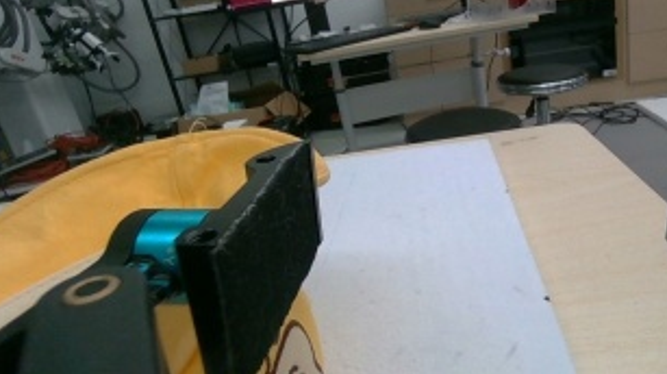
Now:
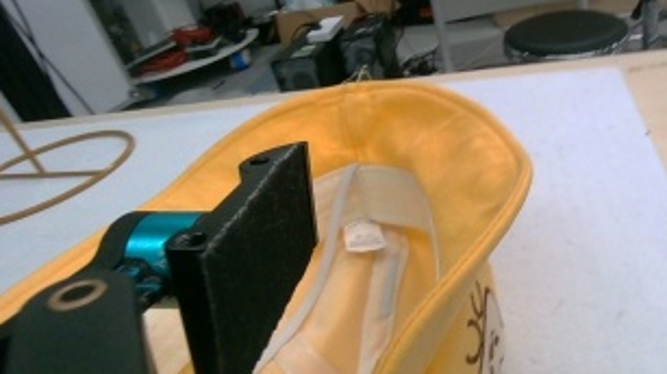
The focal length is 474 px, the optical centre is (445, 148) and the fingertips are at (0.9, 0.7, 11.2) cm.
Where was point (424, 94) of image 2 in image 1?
[255, 137]
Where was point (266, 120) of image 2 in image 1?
[79, 173]
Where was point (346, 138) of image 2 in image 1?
[174, 189]
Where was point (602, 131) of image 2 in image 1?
[466, 192]
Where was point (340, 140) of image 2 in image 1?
[167, 191]
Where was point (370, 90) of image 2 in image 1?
[203, 139]
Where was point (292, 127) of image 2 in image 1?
[113, 181]
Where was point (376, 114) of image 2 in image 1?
[207, 162]
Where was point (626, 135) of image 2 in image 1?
[488, 195]
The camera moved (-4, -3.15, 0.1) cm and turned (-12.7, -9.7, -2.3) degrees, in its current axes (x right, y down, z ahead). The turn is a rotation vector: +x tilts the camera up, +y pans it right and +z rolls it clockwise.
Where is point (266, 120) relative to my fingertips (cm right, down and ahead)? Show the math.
Same point in image 1: (79, 173)
Lens distortion: small
Without the rotation = (79, 173) rotated by (12.7, 9.7, 2.3) degrees = (190, 58)
Parallax in x = 190 - 266 = -76 px
Pixels from centre = 190 - 445 = -255 px
Depth = (focal length · move right - pixels from centre · move ahead) / parallax = (474 · (-4) - (-255) · 0.1) / (-76) = (-1896 - (-25.5)) / (-76) = -1870.5 / (-76) = 24.6 cm
Right of the camera = (x - centre x) · depth / focal length = (266 - 445) · 24.6 / 474 = -9.3 cm
Down from the camera = (y - centre y) · depth / focal length = (120 - 148) · 24.6 / 474 = -1.5 cm
From the fingertips = (right, down, depth) - fingertips = (-9.3, -1.5, 24.6) - (0.9, 0.7, 11.2) = (-10.2, -2.2, 13.4) cm
If I closed now, would that point be between the fingertips? no
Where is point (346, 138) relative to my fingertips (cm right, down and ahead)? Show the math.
Same point in image 1: (174, 189)
Lens distortion: small
Without the rotation = (174, 189) rotated by (12.7, 9.7, 2.3) degrees = (271, 75)
Parallax in x = 271 - 346 = -75 px
Pixels from centre = 271 - 445 = -174 px
Depth = (focal length · move right - pixels from centre · move ahead) / parallax = (474 · (-4) - (-174) · 0.1) / (-75) = (-1896 - (-17.4)) / (-75) = -1878.6 / (-75) = 25.0 cm
Right of the camera = (x - centre x) · depth / focal length = (346 - 445) · 25.0 / 474 = -5.2 cm
Down from the camera = (y - centre y) · depth / focal length = (138 - 148) · 25.0 / 474 = -0.5 cm
From the fingertips = (right, down, depth) - fingertips = (-5.2, -0.5, 25.0) - (0.9, 0.7, 11.2) = (-6.1, -1.2, 13.8) cm
If I closed now, would that point be between the fingertips? no
